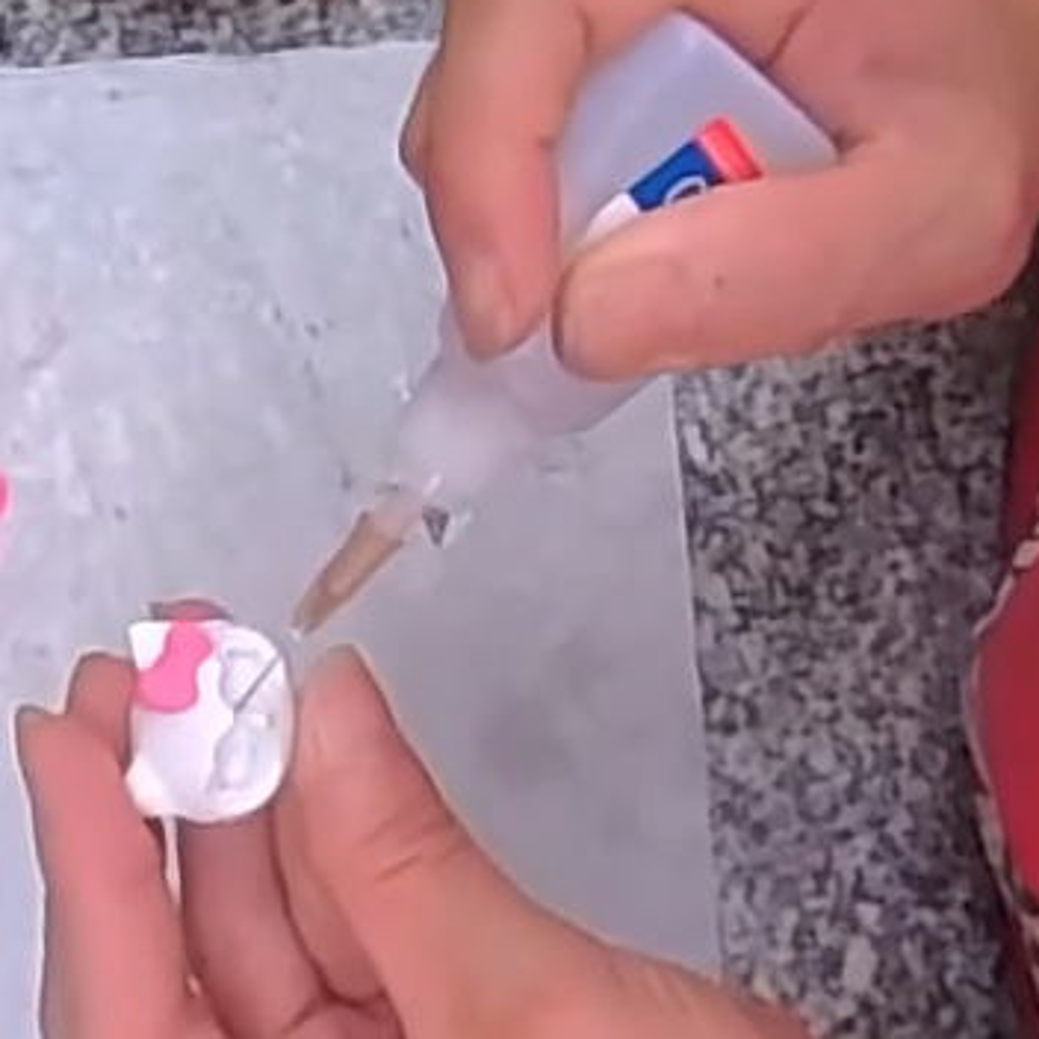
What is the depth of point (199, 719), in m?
0.229
